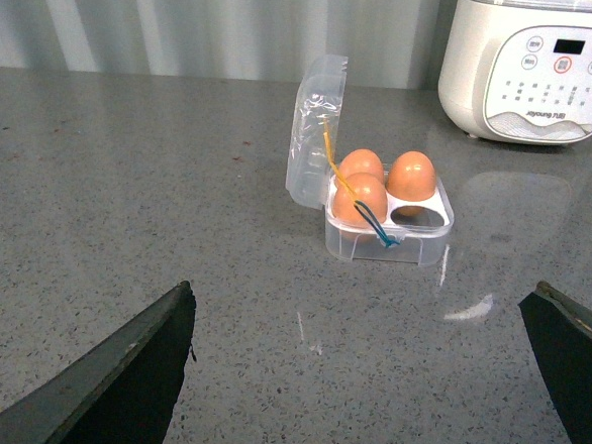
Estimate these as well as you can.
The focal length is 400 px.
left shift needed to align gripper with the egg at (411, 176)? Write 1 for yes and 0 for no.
0
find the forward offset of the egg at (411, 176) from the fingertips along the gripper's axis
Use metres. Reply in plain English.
The egg at (411, 176) is 0.219 meters ahead.
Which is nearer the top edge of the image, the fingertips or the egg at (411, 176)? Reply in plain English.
The egg at (411, 176) is closer to the top edge than the fingertips.
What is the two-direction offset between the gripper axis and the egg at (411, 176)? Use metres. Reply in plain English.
It's 0.063 meters to the right and 0.068 meters down in the gripper's frame.
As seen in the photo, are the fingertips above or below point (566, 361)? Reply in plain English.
The fingertips appear above point (566, 361) in the photo.
